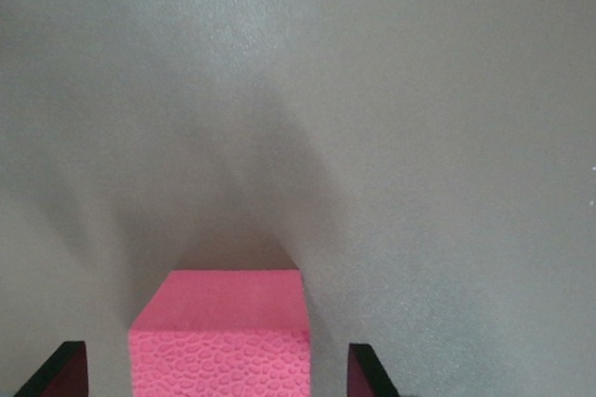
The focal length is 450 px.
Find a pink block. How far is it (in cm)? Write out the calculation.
Location: (220, 343)
Opposite edges: (132, 370), (309, 370)
Span in pixels = 309 − 132 = 177 px
Physical span ≈ 5.9 cm
Depth = focal length × physical span ÷ span in pixels = 450 × 5.9 ÷ 177 = 15.0 cm
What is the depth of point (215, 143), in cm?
19.5
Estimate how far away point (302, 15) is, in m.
0.185
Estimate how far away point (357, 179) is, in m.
0.193
